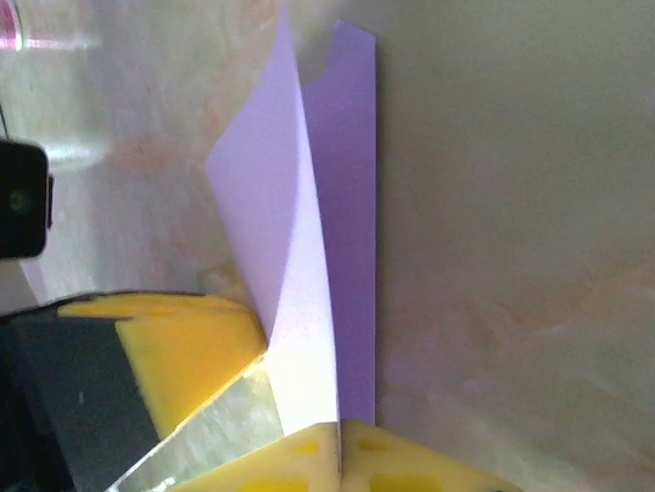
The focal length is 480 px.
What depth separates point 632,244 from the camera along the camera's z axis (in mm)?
70

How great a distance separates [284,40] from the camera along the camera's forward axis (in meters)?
0.119

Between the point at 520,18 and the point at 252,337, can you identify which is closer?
the point at 520,18

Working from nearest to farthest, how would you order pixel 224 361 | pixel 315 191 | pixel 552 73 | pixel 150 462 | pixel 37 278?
pixel 552 73 → pixel 315 191 → pixel 224 361 → pixel 150 462 → pixel 37 278

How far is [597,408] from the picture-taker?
8.0 centimetres

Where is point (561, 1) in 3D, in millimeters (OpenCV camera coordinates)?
(35, -36, 70)

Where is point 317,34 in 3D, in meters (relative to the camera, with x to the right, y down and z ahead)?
(-0.002, -0.048, 0.109)

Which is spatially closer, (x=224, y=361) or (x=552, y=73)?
(x=552, y=73)

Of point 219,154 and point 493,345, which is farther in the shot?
point 219,154

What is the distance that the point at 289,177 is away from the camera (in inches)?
5.00

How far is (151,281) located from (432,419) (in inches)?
6.61

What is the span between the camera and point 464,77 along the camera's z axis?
0.085 meters

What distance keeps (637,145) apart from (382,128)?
4.8 cm

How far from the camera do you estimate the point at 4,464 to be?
0.140 metres

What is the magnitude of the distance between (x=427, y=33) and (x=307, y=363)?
93mm

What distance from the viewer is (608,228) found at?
7.2 cm

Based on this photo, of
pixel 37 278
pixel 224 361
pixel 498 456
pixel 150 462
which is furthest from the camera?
pixel 37 278

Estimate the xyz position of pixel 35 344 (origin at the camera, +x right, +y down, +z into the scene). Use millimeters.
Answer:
(-84, 28, 135)

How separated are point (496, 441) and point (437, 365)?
0.76 inches

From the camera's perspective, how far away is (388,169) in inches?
4.05

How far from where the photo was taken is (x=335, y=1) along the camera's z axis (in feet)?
0.339

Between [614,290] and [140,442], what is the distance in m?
0.122

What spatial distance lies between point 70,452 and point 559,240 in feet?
0.460
